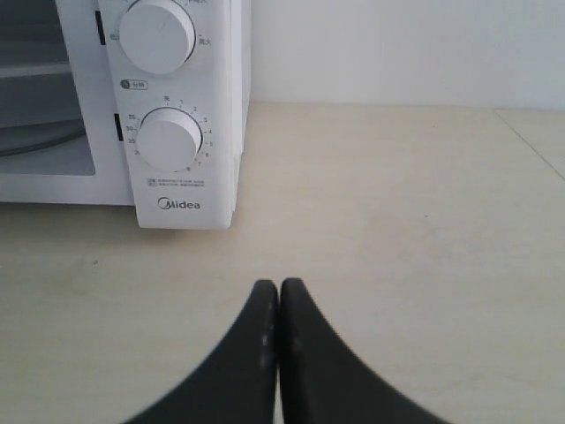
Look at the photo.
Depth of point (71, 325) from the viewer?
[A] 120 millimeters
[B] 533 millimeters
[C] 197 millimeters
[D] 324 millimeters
D
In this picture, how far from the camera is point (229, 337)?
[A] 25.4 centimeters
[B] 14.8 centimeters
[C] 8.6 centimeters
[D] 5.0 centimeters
C
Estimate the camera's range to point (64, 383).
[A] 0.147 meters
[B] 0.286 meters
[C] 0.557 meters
B
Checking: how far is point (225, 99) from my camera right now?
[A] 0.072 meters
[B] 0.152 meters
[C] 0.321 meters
C
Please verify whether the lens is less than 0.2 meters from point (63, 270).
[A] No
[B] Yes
A
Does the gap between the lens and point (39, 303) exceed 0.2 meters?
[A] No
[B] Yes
B
